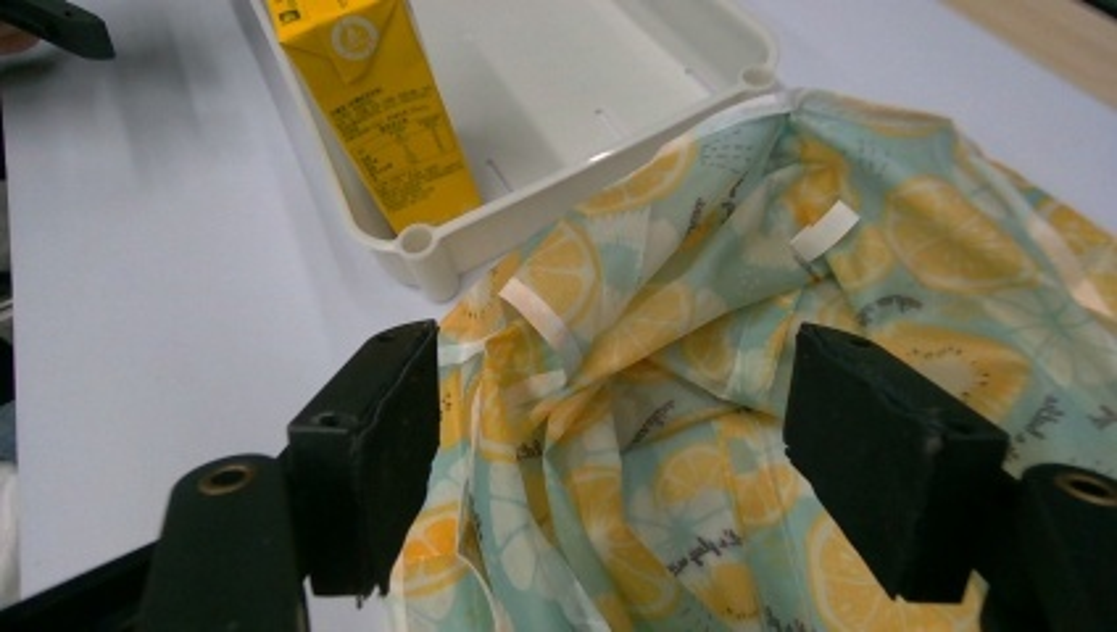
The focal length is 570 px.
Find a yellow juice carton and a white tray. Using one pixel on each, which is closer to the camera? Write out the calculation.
Yellow juice carton: at (351, 46), depth ≈ 18.5 cm
White tray: at (580, 80), depth ≈ 31.1 cm
Comparison: 18.5 < 31.1
Closer to the camera: yellow juice carton
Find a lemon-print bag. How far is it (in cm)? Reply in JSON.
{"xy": [623, 514], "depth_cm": 16.1}
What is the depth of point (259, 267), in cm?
27.7
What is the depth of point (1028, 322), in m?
0.19
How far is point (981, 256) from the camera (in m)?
0.19
